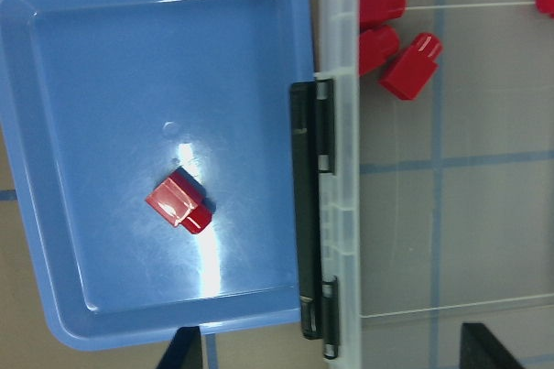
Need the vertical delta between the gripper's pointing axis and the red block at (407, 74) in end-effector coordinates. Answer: 125 mm up
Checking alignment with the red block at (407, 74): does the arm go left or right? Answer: right
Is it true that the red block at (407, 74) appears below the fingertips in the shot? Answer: no
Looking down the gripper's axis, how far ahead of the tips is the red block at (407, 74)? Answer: 221 mm
